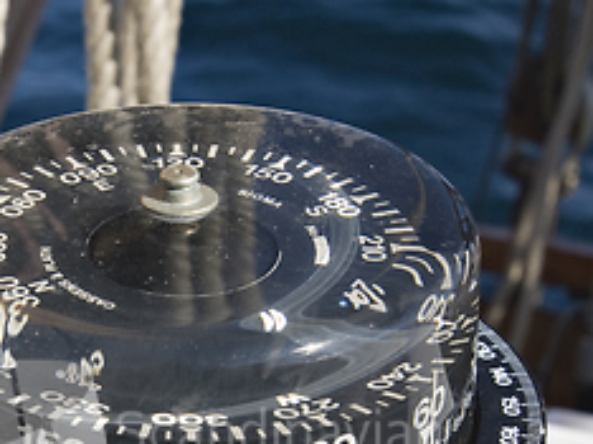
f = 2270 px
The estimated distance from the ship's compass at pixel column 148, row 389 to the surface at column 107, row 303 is 2.2cm.
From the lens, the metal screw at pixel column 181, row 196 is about 49.3cm away.
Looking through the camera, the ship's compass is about 47.2cm away.
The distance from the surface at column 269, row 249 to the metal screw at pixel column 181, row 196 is 2.3cm.
